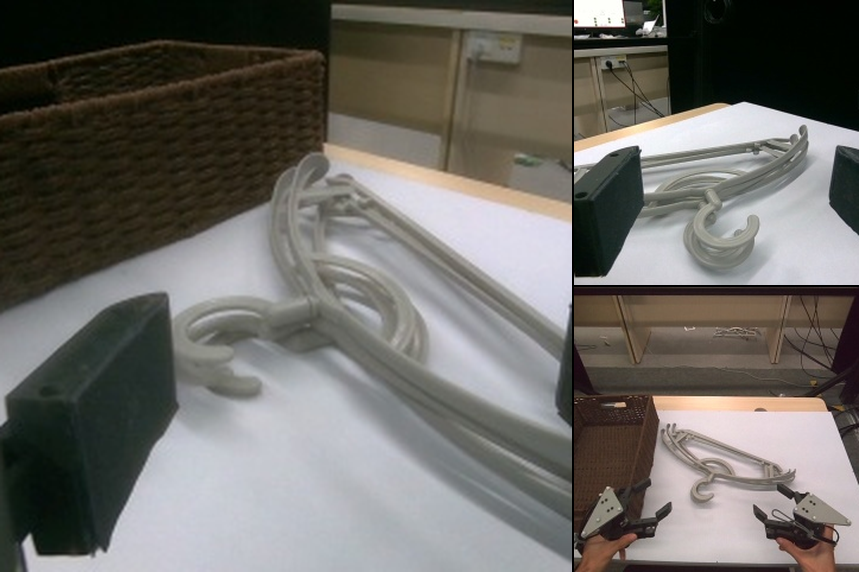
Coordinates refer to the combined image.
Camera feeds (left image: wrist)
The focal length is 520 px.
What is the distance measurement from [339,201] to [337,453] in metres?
0.256

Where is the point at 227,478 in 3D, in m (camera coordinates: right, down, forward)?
(-0.026, 0.087, 0.236)

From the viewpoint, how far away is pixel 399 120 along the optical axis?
1913 mm

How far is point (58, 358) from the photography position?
0.075m

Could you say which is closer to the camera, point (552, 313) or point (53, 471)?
point (53, 471)

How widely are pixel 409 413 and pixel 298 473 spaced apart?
6.6cm

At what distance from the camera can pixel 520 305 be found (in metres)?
0.306

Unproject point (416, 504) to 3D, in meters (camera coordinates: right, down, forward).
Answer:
(0.056, 0.093, 0.218)

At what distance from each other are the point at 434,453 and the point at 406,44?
1.804 meters

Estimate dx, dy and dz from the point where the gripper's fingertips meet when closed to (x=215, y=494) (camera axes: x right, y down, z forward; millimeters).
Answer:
(-46, 85, 118)

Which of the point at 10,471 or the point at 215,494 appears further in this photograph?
the point at 215,494

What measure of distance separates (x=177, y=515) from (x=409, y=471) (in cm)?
10.3

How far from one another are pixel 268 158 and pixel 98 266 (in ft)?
0.611

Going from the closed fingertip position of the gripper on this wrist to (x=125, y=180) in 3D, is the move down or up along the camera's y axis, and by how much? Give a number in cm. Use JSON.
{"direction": "up", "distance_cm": 8.5}

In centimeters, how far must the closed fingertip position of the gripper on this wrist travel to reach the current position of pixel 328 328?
18.7

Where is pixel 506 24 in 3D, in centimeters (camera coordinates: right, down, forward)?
(65.6, -77.7, 149.4)

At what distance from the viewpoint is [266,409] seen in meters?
0.272

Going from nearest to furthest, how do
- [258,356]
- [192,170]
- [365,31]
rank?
[258,356], [192,170], [365,31]

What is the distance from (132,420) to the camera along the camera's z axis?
0.081m

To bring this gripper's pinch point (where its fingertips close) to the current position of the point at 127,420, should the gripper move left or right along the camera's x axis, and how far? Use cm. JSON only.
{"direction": "left", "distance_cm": 4.0}

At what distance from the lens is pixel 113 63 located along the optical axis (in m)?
0.619

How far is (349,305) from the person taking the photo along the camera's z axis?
34.2 centimetres

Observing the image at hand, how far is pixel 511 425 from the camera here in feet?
0.714

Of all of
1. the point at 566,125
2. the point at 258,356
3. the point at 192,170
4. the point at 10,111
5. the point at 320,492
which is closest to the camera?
the point at 320,492

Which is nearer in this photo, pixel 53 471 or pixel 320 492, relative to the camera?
pixel 53 471

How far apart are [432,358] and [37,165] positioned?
0.279 meters

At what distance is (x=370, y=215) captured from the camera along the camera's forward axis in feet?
1.431
